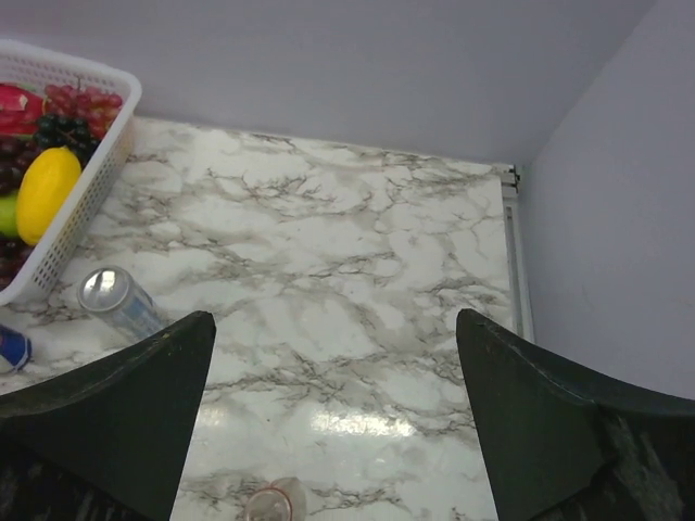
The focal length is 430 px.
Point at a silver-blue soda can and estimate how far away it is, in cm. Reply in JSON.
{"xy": [110, 293], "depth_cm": 40.8}
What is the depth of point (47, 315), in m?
0.528
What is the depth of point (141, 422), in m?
0.098
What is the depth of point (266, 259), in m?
0.591
